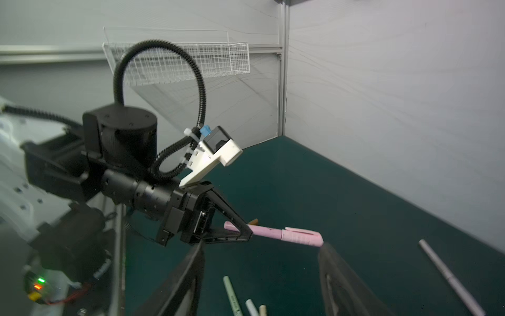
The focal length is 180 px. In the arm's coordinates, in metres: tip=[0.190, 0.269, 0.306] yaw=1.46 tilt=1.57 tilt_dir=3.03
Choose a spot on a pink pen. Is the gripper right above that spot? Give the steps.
Pink pen: at (293, 235)
Where the gripper would land: below the image
Offset right in the image ≈ 0.045 m
Offset up in the image ≈ 0.105 m
Image right, in the arm's axes = (cos(yaw), sin(yaw)) = (cos(1.46), sin(1.46)) = (0.111, 0.994)
Image up, in the arm's axes = (-sin(yaw), cos(yaw)) = (-0.994, 0.111)
Move = offset right · image right + offset up · image up = 0.045 · (0.111, 0.994) + 0.105 · (-0.994, 0.111) = (-0.099, 0.056) m
Goal = tip + move = (0.190, 0.269) + (-0.099, 0.056) = (0.091, 0.325) m
Distance to move = √((-0.099)² + 0.056²) = 0.114 m
Lined up (within 0.02 m)? 0.114 ≥ 0.02, so no
